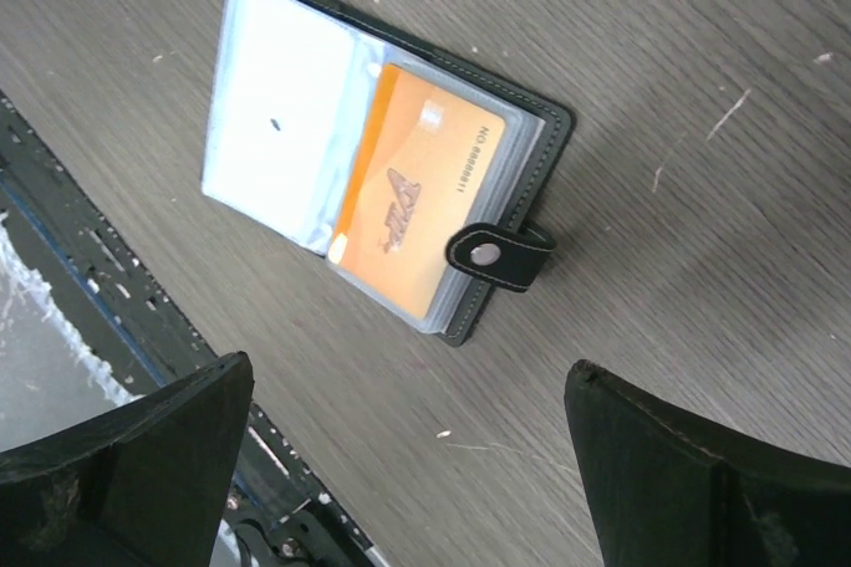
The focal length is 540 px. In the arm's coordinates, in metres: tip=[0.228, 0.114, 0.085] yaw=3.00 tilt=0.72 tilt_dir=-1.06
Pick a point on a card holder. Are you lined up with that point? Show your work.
Card holder: pixel (468, 258)
Going straight down, the gripper lands at: (501, 294)
Gap right in the picture ≈ 0.000 m
Gap up in the picture ≈ 0.023 m
Picture right, in the arm's axes = (cos(yaw), sin(yaw)) = (cos(3.00), sin(3.00)) = (-0.990, 0.141)
Picture up, in the arm's axes = (-sin(yaw), cos(yaw)) = (-0.141, -0.990)
Move = gap right × picture right + gap up × picture up = 0.000 × (-0.990, 0.141) + 0.023 × (-0.141, -0.990) = (-0.003, -0.023) m
New position = tip + move = (0.228, 0.114) + (-0.003, -0.023) = (0.225, 0.091) m
Length of the move = √((-0.003)² + (-0.023)²) = 0.023 m
Lined up (within 0.02 m)? 0.023 ≥ 0.02, so no
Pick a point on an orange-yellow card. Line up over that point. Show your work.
Orange-yellow card: pixel (432, 133)
Going straight down, the gripper lands at: (501, 294)
Gap right in the picture ≈ -0.024 m
Gap up in the picture ≈ 0.062 m
Picture right, in the arm's axes = (cos(yaw), sin(yaw)) = (cos(3.00), sin(3.00)) = (-0.990, 0.141)
Picture up, in the arm's axes = (-sin(yaw), cos(yaw)) = (-0.141, -0.990)
Move = gap right × picture right + gap up × picture up = -0.024 × (-0.990, 0.141) + 0.062 × (-0.141, -0.990) = (0.015, -0.065) m
New position = tip + move = (0.228, 0.114) + (0.015, -0.065) = (0.243, 0.049) m
Length of the move = √(0.015² + (-0.065)²) = 0.067 m
Lined up to begin with (within 0.02 m)? 0.067 ≥ 0.02, so no
